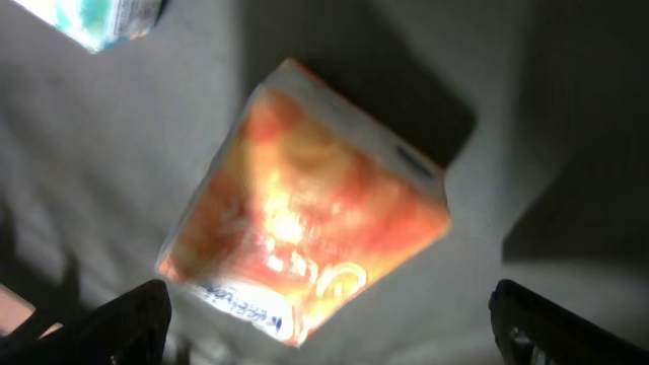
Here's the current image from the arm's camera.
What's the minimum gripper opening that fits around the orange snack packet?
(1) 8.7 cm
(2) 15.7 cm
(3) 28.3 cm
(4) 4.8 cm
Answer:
(4) 4.8 cm
